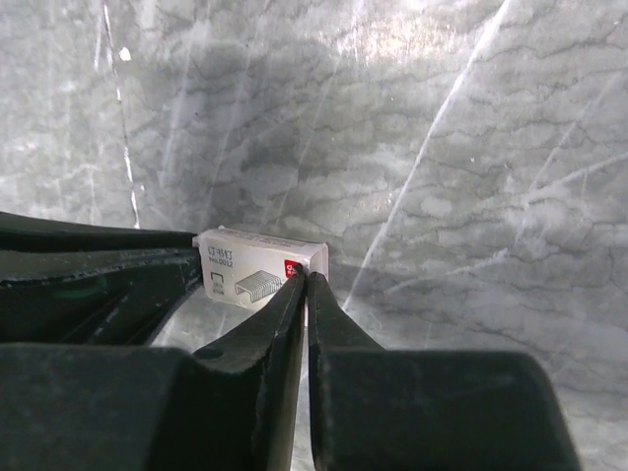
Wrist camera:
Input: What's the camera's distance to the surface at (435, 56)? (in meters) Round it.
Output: 0.12
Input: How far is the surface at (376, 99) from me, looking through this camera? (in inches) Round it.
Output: 5
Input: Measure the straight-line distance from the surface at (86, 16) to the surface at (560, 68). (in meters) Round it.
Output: 0.20
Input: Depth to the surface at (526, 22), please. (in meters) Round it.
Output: 0.10
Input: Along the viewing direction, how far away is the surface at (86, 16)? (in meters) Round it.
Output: 0.18
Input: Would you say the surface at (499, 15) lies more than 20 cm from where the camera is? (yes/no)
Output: no
